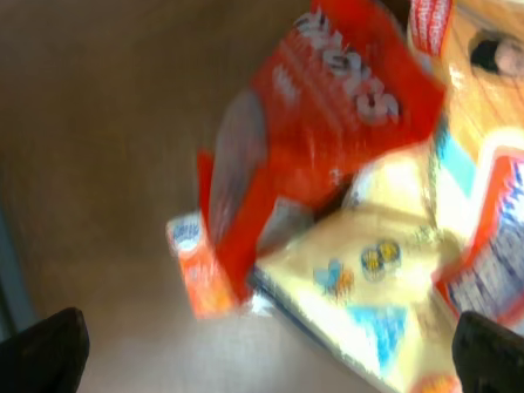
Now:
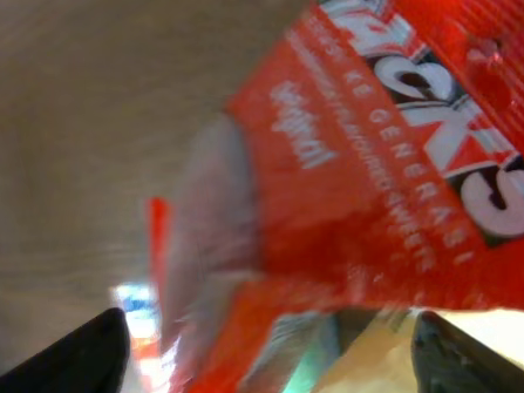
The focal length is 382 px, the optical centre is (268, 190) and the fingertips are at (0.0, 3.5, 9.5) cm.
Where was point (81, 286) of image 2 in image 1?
[133, 244]
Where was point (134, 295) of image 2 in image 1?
[180, 224]
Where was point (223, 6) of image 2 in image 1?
[229, 40]
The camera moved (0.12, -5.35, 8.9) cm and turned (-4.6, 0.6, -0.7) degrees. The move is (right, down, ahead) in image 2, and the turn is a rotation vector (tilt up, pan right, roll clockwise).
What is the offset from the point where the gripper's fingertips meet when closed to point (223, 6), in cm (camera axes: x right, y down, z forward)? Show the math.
In image 1: (229, 40)
Lens distortion: small
Corrected for the turn = (229, 40) rotated by (4.6, -0.6, 0.7) degrees = (226, 3)
Disparity in x = 226 − 223 = 3 px, too small to triangulate
Depth ≈ 14.8 cm
Right of the camera = (x − centre x) × depth ÷ focal length = (223 − 268) × 14.8 ÷ 382 = -1.7 cm
Down from the camera = (y − centre y) × depth ÷ focal length = (6 − 190) × 14.8 ÷ 382 = -7.1 cm
Offset = (right, down, depth) − fingertips = (-1.7, -7.1, 14.8) − (0.0, 3.5, 9.5) = (-1.7, -10.6, 5.3) cm
Between the fingers? no
